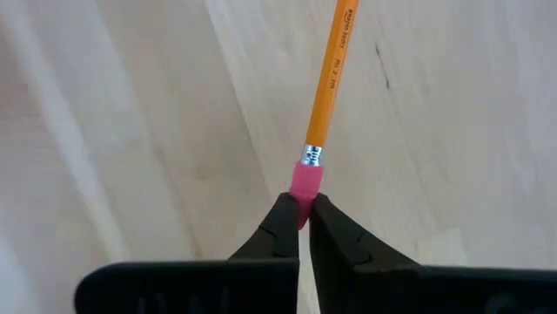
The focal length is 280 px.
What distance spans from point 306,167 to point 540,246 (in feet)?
0.52

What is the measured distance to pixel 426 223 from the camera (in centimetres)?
15.5

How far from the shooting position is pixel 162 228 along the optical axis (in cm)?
15.1

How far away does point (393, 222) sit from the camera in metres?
0.15

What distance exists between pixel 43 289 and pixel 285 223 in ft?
0.53

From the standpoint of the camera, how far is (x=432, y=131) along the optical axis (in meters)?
0.15

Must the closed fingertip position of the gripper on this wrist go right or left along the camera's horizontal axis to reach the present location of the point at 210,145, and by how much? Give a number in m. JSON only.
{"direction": "left", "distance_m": 0.047}

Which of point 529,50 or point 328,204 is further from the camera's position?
point 529,50

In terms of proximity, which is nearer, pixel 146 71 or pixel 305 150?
pixel 305 150

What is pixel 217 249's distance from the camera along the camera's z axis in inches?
6.05

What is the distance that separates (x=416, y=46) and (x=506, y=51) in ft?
0.15

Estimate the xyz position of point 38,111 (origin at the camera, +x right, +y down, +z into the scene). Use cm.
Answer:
(-12.2, -2.4, 14.0)

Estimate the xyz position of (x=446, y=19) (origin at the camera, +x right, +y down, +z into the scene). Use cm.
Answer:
(8.3, -7.0, 14.0)

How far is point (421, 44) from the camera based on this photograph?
14.1cm

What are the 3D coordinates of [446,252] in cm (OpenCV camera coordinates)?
(9.3, 5.2, 15.8)

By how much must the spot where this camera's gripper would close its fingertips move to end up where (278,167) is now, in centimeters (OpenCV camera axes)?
(-1.1, -1.5, 3.9)

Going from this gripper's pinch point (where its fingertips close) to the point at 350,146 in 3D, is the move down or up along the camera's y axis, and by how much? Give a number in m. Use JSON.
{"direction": "up", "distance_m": 0.026}

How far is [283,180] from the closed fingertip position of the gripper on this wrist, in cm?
4.1

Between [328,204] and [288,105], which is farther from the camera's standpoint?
[288,105]

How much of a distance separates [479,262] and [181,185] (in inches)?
6.80

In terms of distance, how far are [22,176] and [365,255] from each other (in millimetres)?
174

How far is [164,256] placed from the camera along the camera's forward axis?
15.3cm

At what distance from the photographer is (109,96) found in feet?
0.46

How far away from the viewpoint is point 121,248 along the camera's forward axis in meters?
0.15

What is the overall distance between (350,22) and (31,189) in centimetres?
17.4
